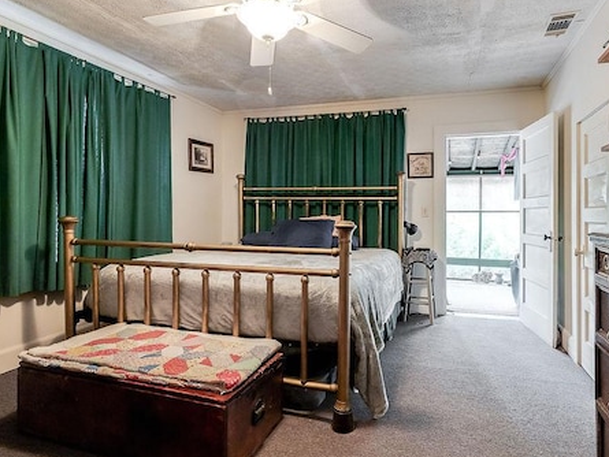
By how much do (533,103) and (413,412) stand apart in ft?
10.9

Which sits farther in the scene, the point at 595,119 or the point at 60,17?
the point at 60,17

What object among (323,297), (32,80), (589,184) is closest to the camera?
(323,297)

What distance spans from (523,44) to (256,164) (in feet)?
10.0

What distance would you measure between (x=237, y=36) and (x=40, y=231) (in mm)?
1992

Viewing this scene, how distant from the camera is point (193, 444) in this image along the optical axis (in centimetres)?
151

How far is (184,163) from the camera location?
4.22 metres

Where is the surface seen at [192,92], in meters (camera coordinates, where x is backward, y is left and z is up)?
(-4.09, 1.21, 1.50)

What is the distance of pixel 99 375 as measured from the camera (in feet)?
5.50

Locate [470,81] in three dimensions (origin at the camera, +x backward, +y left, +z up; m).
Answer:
(-3.39, -1.66, 1.46)

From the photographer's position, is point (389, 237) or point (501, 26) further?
point (389, 237)

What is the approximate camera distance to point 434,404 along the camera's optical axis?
206 cm

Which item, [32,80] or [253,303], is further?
[32,80]

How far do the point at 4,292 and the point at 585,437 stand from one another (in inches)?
140

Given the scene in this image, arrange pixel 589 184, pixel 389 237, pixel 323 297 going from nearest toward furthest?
pixel 323 297 < pixel 589 184 < pixel 389 237

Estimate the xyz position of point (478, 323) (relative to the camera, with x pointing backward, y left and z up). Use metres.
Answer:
(-3.62, -1.84, -1.00)

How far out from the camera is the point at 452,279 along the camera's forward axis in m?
6.85

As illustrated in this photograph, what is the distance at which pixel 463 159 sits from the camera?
6.71 meters

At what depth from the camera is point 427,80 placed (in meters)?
3.39

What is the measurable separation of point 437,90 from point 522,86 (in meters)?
0.86

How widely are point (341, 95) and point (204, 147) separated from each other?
177cm

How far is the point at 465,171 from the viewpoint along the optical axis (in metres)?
6.98

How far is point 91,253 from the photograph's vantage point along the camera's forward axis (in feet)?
10.5
